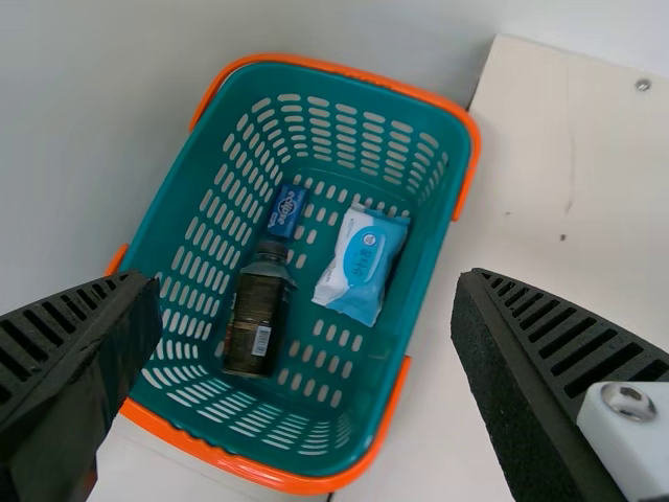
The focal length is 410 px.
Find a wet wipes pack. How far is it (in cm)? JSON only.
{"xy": [351, 284], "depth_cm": 49.5}
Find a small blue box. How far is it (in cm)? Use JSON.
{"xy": [289, 203], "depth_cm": 56.5}
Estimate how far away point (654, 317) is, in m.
0.38
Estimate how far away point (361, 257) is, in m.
0.50
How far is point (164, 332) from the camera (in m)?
0.44
